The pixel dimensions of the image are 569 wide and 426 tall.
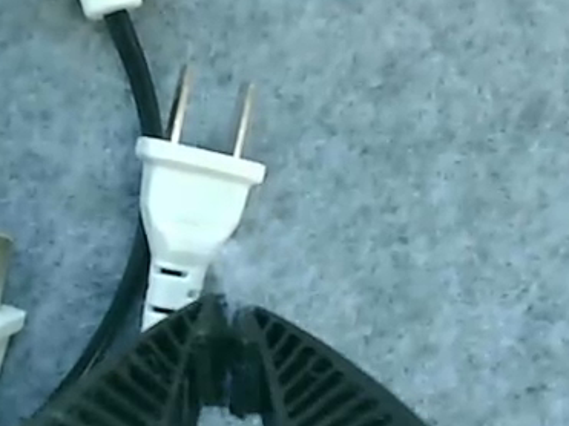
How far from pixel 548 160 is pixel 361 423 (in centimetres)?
7.3

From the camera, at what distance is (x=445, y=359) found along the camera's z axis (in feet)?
0.455

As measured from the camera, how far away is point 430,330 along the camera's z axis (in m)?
0.139

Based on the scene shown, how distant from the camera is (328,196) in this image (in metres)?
0.140

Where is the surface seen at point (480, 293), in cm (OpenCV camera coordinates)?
(3.9, 1.6, 13.9)

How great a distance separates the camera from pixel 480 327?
0.455ft

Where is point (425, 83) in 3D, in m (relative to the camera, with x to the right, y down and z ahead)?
(0.029, -0.027, 0.141)

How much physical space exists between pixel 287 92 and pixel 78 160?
1.77 inches

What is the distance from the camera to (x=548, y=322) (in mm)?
139

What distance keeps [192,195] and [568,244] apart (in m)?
0.075

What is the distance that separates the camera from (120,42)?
0.136 metres

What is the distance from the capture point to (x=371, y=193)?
14.0 centimetres

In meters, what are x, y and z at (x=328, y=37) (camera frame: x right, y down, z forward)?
(0.009, -0.037, 0.142)

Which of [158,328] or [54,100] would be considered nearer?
[158,328]

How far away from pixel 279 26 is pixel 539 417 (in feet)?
0.309

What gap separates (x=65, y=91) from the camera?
0.142m

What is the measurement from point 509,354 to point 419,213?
33mm

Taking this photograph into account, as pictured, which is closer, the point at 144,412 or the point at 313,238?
the point at 144,412

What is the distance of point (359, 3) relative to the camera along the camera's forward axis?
0.142 m

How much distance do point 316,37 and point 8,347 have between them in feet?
0.290

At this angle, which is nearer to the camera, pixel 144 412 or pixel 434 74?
pixel 144 412
